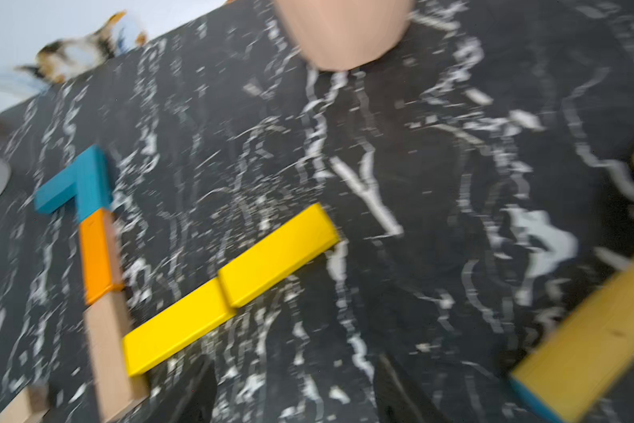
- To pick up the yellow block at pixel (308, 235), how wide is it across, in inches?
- roughly 1.3 in
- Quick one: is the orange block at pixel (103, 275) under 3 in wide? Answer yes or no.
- yes
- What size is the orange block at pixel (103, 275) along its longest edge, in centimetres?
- It's 8.4 cm long.
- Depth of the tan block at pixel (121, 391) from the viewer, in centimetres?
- It's roughly 20.2 cm from the lens.
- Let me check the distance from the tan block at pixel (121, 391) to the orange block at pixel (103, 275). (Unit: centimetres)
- Around 9.5 cm.
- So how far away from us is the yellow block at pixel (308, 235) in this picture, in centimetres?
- Estimated at 19.5 cm.
